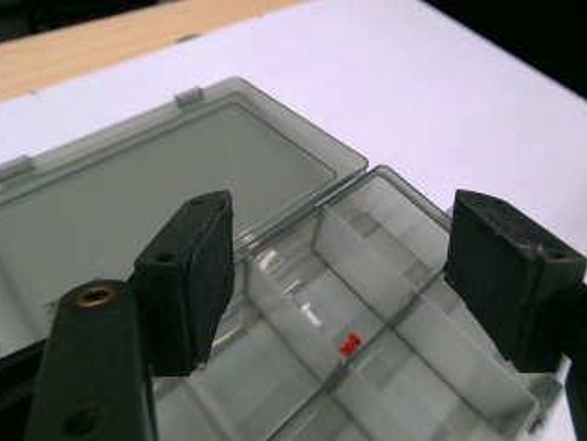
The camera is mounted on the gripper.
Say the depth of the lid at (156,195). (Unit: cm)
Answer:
23.7 cm or so.
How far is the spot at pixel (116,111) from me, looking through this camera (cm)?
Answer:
Depth: 28.1 cm.
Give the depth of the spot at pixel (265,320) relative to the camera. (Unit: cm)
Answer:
About 20.5 cm.
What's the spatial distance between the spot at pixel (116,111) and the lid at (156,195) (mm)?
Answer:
approx 87 mm
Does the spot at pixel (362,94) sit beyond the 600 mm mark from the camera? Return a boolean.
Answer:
false
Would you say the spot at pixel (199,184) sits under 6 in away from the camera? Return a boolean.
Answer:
false
